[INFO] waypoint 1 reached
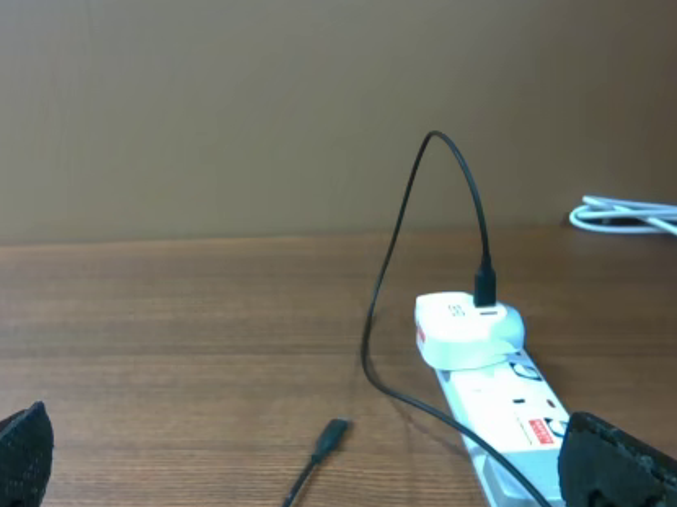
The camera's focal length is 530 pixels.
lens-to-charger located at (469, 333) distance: 13.8in
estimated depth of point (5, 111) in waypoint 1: 21.8in
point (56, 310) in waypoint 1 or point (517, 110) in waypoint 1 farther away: Point (517, 110) in waypoint 1
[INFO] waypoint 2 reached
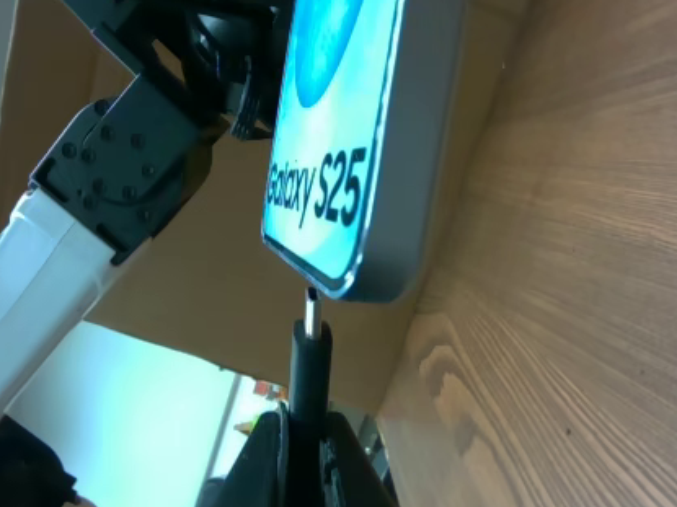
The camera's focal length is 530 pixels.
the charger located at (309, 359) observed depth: 3.5in
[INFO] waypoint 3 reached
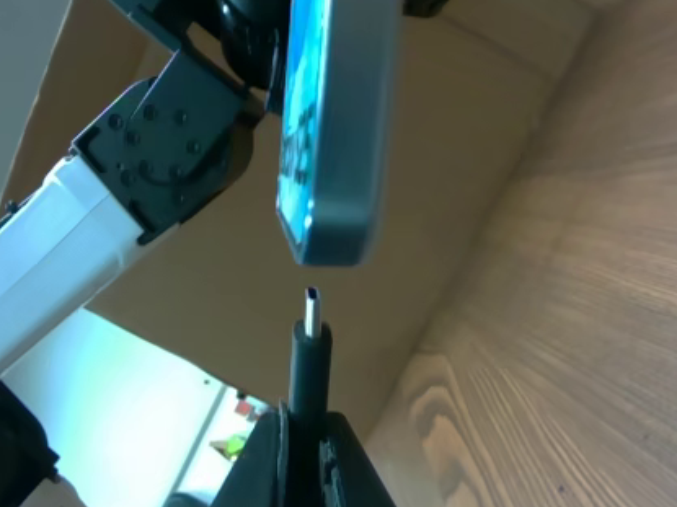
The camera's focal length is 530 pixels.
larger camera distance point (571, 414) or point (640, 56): Point (640, 56)
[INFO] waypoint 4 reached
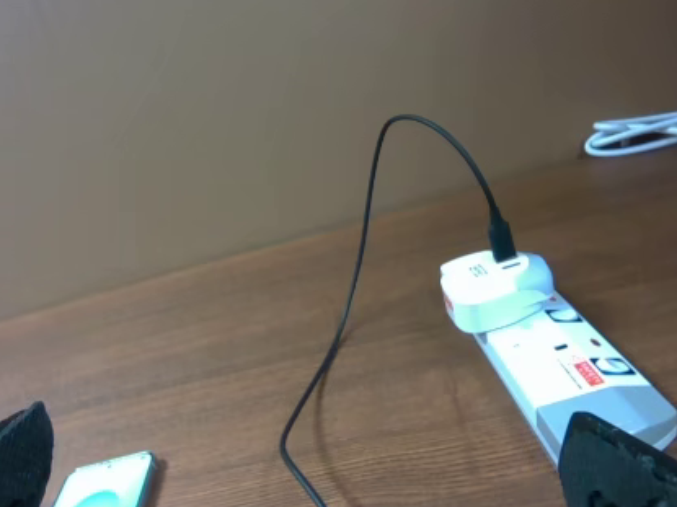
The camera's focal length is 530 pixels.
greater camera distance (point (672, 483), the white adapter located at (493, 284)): The white adapter located at (493, 284)
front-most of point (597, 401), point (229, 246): Point (597, 401)
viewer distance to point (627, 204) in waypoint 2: 16.9in
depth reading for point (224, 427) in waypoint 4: 14.8in
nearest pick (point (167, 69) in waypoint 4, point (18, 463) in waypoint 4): Point (18, 463) in waypoint 4
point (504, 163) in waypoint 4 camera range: 24.1in
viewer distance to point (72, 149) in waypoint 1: 22.7in
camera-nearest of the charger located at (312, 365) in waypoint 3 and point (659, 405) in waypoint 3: The charger located at (312, 365) in waypoint 3
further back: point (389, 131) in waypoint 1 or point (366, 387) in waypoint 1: Point (389, 131) in waypoint 1
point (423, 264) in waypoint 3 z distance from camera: 33.6in
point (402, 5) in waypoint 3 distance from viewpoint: 1.9in
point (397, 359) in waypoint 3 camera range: 34.4in
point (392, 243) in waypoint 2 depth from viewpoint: 2.2in
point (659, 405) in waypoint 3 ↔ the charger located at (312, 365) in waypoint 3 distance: 13.8in
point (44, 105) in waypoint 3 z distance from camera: 28.9in
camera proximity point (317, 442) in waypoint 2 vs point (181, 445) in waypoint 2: Point (317, 442) in waypoint 2
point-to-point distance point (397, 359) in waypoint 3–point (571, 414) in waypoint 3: 17.8in
